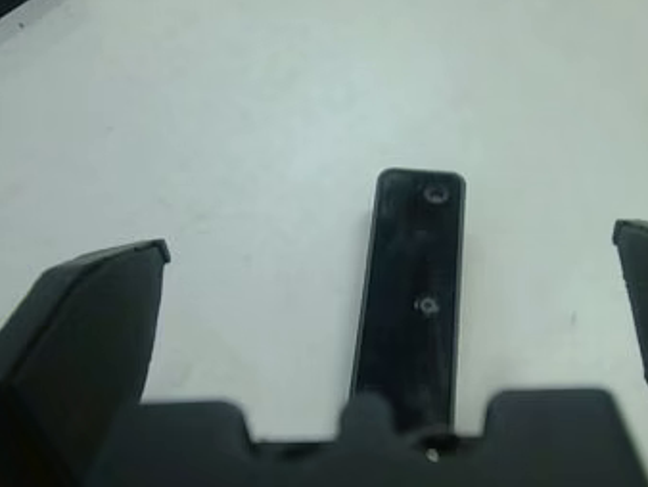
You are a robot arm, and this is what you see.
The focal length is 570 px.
A string stretched from the point at [192, 185] to the point at [455, 2] would measure 13.0 centimetres.
The camera sees the point at [579, 298] at a depth of 16.9 centimetres.
The depth of the point at [455, 2] is 23.4 centimetres.
Seen from the camera, the point at [192, 185] lies at a depth of 20.5 centimetres.
As the crow flies, the point at [73, 300] to the point at [579, 298] is 14.1 centimetres.
